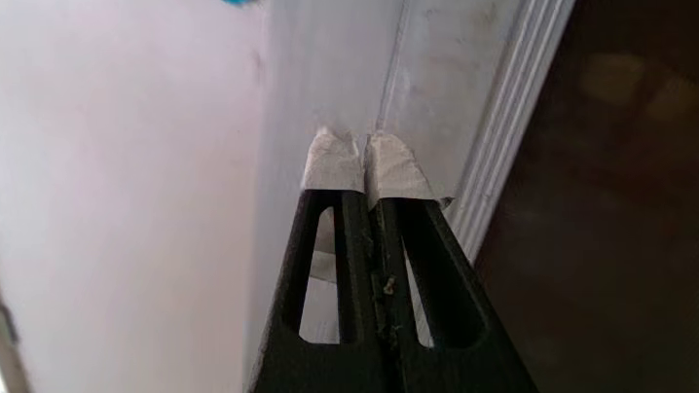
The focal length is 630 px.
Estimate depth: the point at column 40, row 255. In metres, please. 0.826
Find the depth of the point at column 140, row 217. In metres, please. 0.646
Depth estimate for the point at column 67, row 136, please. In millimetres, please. 632
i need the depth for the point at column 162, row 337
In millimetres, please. 774
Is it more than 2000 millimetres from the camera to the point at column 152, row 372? No.
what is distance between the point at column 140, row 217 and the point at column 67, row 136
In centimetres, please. 11.2
